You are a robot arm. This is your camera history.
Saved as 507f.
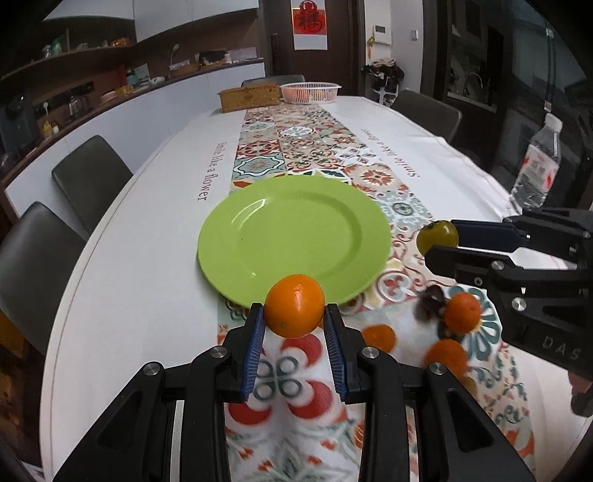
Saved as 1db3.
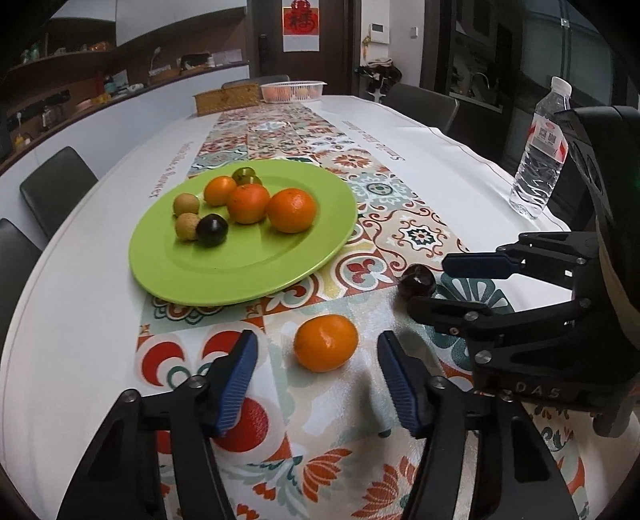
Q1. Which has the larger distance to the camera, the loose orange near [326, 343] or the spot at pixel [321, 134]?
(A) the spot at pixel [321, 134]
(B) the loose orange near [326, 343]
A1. A

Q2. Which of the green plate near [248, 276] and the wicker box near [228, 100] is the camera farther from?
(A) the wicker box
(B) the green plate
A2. A

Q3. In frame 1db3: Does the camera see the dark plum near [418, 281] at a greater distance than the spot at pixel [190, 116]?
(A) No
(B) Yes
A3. A

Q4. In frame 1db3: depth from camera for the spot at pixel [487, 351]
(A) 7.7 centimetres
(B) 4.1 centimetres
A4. A

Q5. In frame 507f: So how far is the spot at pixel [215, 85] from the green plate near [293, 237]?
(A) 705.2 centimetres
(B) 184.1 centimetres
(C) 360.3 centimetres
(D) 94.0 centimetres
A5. B

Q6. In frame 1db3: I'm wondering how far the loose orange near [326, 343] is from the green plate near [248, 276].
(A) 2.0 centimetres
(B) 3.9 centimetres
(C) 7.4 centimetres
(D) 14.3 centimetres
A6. C

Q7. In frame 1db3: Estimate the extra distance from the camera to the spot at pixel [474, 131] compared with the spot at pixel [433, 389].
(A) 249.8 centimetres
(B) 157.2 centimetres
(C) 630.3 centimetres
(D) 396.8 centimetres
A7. B

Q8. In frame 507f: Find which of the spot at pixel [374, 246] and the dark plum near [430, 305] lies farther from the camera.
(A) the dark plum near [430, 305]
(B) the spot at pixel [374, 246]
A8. B

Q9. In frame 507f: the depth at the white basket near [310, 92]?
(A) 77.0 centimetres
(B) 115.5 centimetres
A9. A

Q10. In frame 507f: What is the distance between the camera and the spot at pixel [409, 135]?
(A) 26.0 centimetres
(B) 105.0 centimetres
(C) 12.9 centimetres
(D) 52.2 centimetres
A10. D

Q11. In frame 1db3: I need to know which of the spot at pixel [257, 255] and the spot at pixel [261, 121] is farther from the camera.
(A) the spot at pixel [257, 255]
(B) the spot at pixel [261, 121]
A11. B

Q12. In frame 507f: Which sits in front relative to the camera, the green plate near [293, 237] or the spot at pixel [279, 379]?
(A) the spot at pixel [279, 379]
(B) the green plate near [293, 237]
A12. A

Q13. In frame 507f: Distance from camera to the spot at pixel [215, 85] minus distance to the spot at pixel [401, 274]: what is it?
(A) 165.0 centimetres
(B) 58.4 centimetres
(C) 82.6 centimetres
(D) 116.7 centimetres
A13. D

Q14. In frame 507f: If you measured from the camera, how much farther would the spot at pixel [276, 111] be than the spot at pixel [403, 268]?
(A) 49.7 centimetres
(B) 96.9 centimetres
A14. A

